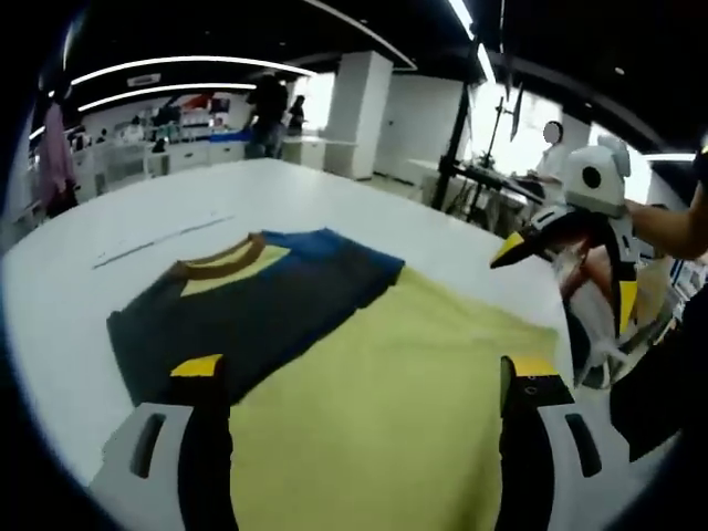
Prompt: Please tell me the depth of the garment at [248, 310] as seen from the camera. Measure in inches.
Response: 7.7 inches

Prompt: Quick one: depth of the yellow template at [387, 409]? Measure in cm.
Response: 14.4 centimetres

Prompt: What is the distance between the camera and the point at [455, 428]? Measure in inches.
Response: 5.2 inches

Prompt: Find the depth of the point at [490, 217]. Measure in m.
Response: 1.828 metres

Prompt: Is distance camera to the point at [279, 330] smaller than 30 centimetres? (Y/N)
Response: Y

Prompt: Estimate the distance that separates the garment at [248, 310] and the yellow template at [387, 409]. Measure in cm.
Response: 14.8 centimetres

